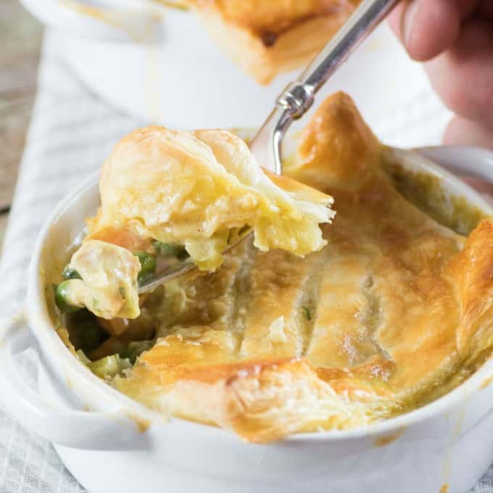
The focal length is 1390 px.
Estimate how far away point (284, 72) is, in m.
0.43
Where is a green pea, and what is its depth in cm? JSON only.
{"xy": [170, 249], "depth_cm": 32.6}
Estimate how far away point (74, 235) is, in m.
0.34
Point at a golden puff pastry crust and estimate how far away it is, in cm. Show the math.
Position in the image: (202, 196)
Edge pixels: (100, 177), (330, 218)
Size in the image = √((330 − 100)² + (218 − 177)²) = 234 px
Actual size ≈ 5.3 cm
Depth = focal length × actual size ÷ size in the image = 1390 × 5.3 ÷ 234 = 31.5 cm
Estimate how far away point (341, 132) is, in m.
0.36
